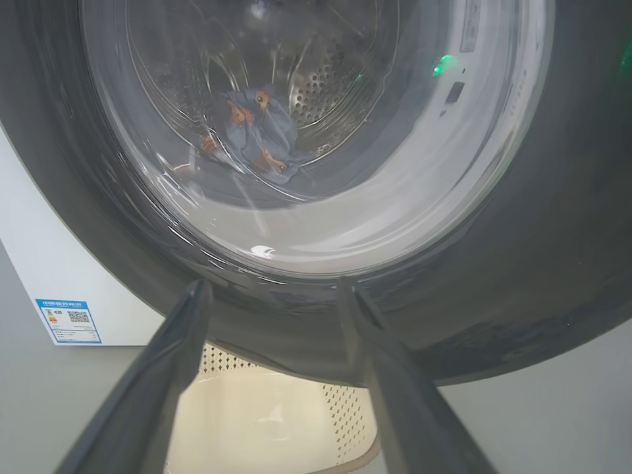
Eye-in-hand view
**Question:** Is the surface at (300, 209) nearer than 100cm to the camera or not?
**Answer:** Yes.

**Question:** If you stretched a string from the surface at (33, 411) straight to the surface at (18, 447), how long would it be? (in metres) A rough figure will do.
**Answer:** ~0.05m

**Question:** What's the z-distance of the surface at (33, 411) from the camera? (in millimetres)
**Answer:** Looks like 401mm.

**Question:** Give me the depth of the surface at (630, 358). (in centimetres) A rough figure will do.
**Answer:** Approximately 72cm.

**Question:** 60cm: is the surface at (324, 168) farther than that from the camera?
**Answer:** No.

